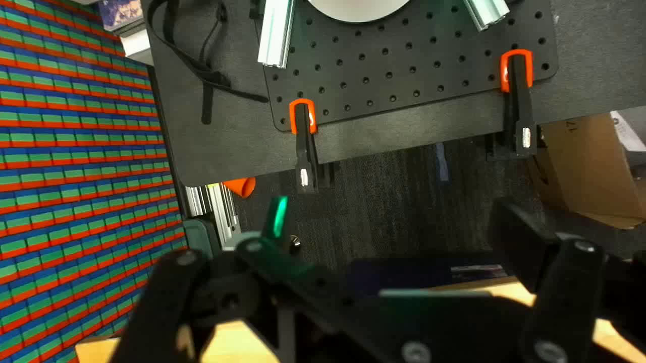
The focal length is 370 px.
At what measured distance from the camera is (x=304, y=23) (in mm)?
431

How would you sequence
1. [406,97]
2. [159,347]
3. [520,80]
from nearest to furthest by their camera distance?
[159,347]
[520,80]
[406,97]

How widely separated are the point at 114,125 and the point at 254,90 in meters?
0.799

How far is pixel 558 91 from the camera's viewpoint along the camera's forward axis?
385 mm

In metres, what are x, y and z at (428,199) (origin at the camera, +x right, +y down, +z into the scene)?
(0.364, 0.060, 1.290)

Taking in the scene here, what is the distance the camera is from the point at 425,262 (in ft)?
4.263

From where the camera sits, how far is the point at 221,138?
18.76 inches

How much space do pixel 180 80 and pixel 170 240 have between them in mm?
842

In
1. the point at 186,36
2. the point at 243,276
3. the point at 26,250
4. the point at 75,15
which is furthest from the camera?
the point at 75,15

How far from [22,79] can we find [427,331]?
105.8cm

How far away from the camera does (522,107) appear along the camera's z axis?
367mm

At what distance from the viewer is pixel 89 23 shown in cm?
105.2

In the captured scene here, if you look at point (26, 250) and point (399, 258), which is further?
point (399, 258)

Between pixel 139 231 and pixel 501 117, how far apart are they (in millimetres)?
1014

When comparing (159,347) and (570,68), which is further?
(570,68)

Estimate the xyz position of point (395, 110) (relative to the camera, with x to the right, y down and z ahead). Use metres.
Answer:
(0.082, -0.082, 0.422)

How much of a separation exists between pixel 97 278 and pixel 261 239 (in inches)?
38.80

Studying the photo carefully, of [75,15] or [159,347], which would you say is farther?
[75,15]

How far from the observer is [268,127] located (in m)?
0.460

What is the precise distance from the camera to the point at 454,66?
0.398 m

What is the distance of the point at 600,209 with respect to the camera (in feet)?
2.738

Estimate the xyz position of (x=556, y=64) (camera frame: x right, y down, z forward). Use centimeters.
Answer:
(23.5, -12.0, 37.6)

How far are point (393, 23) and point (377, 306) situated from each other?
39.1 centimetres
